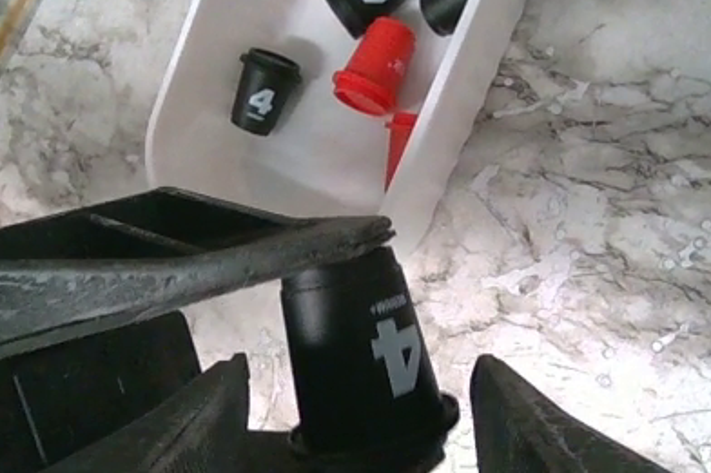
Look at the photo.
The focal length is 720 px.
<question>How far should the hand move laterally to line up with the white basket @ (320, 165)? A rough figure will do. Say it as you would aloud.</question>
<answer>left by twenty-three millimetres</answer>
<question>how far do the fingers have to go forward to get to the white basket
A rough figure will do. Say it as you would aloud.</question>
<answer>two hundred thirty millimetres</answer>
